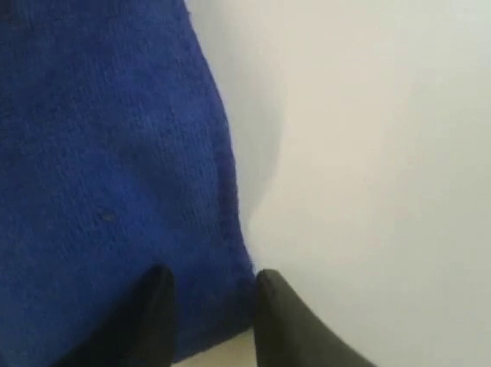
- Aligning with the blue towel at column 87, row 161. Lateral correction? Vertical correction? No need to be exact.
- 3 centimetres to the left / 4 centimetres up.
